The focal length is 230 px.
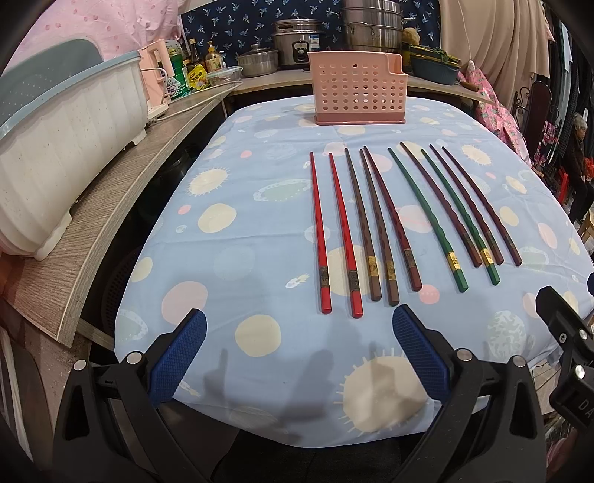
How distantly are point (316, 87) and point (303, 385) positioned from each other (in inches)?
16.85

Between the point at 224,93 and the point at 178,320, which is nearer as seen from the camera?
the point at 178,320

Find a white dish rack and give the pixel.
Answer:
[62,137]

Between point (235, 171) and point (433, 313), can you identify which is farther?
point (235, 171)

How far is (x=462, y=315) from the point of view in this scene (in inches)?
5.64

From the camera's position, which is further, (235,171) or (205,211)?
(235,171)

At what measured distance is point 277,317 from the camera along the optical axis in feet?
0.554

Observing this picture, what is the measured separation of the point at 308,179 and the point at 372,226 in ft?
0.349

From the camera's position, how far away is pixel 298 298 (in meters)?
0.178

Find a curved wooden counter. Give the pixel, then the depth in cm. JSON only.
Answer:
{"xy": [111, 193], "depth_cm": 21.9}

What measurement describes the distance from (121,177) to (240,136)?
0.237 metres

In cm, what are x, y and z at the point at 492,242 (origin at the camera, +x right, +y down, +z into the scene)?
(20.6, 0.2, 17.7)

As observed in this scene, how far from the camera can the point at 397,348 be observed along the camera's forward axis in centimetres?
14.0

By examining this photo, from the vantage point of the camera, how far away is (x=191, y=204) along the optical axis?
10.94 inches

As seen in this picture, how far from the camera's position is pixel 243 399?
129 mm

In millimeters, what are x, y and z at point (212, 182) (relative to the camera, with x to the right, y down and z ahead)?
(-124, -85, 307)

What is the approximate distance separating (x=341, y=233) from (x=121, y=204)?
0.799 feet

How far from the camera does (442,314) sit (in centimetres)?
14.9

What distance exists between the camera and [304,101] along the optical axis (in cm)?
52.2
